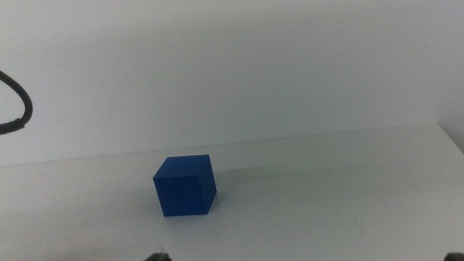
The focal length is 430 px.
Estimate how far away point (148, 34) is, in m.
0.59
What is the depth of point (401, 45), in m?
0.60
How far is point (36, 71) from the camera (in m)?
0.62
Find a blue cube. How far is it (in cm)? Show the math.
Pixel: (183, 179)
Endpoints: (155, 188), (215, 183)
Apparent size = √((215 − 155)² + (188 − 183)²) = 60 px
Physical size ≈ 6.9 cm
Distance = focal length × physical size ÷ apparent size = 430 × 6.9 ÷ 60 = 49.5 cm
